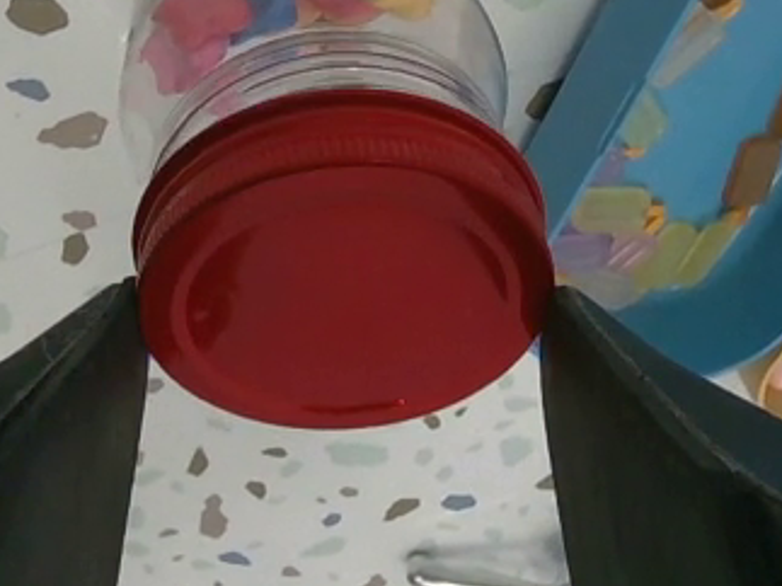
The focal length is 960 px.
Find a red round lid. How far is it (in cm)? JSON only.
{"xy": [342, 253], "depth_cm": 13.6}
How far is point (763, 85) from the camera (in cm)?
29.9
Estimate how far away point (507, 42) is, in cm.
28.5
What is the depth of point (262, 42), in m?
0.153
